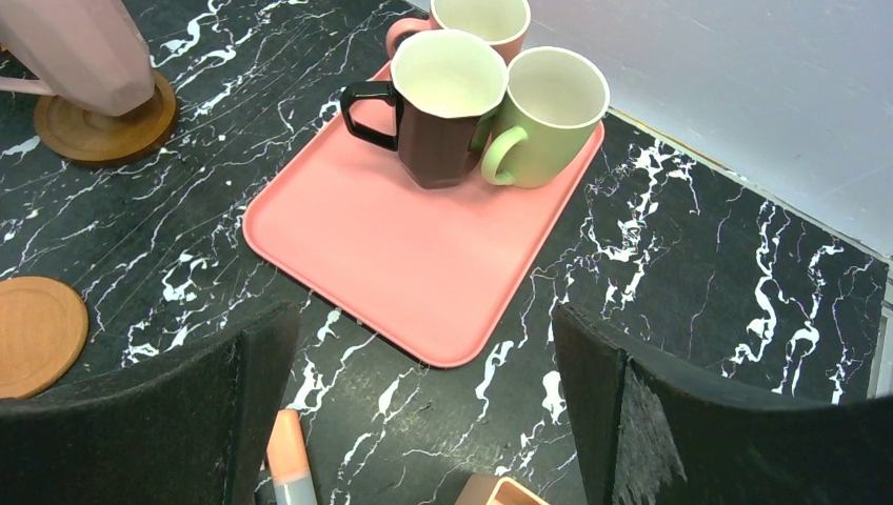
- If the brown coaster @ (94, 139) were pushed to the right in the image, would it end up nearer the photo's centre?
A: yes
B: no
- A
- The brown coaster @ (94, 139) should sit in the middle of the final image. Adding canvas is not allowed, only trimming: which side, left or right?
A: left
B: right
- B
